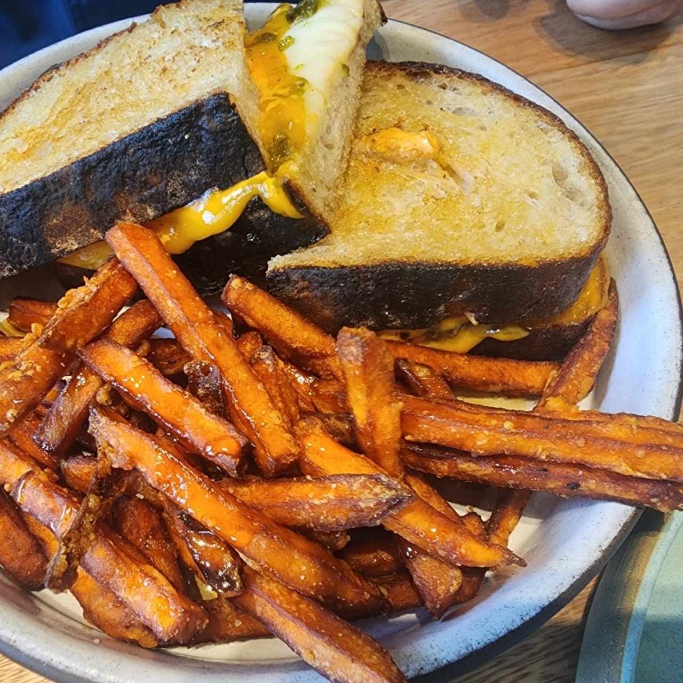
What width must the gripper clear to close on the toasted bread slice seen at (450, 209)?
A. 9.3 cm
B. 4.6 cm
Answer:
A
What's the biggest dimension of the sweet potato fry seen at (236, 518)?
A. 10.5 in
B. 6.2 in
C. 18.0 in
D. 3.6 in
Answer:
D
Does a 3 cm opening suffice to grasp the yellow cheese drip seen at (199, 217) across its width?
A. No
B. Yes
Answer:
B
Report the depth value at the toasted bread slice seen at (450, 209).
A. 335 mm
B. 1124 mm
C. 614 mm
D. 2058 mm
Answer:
A
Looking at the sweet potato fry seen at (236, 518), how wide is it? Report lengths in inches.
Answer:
0.4 in
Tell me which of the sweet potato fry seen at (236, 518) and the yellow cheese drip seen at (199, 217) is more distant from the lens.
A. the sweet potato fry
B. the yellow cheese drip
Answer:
B
